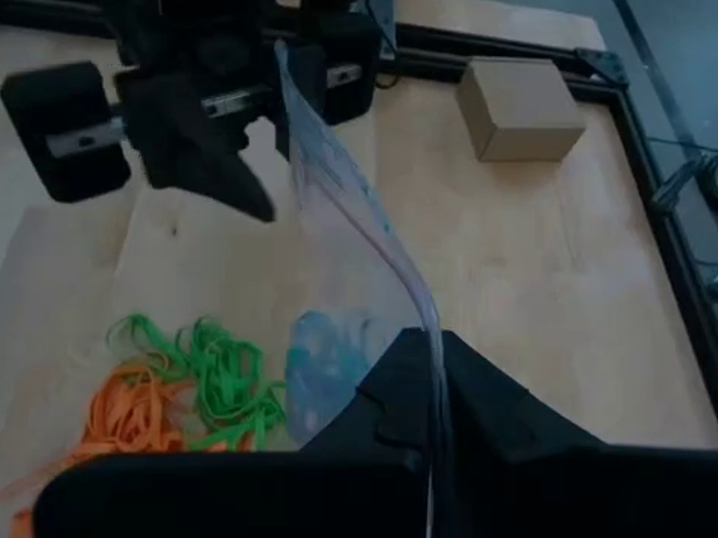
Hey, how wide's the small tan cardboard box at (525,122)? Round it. My estimate is 12 cm.
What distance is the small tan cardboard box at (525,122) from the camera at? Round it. Around 51 cm.
